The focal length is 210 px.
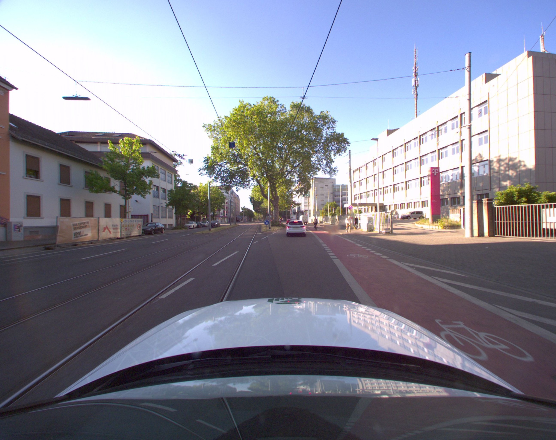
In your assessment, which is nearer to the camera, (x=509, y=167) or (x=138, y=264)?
(x=138, y=264)

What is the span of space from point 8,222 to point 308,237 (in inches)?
894

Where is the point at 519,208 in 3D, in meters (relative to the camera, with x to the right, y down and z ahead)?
(15.24, -0.68, 13.35)

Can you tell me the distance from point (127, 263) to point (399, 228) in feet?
77.5

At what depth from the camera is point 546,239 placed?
11.1 meters

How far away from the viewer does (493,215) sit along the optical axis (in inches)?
517

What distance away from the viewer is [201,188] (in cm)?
5957

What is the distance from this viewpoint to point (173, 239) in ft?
58.4

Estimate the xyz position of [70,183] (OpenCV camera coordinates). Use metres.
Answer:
(-21.15, -3.53, 20.86)

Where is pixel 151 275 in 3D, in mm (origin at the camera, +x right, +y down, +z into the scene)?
(-3698, 1583, 5922)

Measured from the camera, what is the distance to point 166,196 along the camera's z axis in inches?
1689

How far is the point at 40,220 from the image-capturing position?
58.5 feet

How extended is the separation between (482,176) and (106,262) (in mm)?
47784

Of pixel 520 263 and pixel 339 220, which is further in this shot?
pixel 339 220

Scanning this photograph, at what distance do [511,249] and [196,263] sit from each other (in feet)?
42.2

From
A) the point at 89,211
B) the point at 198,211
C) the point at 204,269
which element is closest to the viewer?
the point at 204,269

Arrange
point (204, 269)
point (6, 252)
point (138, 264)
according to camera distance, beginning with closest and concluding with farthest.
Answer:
point (204, 269) → point (138, 264) → point (6, 252)

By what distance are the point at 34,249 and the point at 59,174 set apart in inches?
419

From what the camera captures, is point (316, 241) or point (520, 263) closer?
point (520, 263)

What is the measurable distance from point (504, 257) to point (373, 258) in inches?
177

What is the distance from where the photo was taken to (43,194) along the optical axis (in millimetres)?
18110

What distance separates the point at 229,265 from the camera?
278 inches

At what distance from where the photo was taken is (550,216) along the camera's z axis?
1058 cm
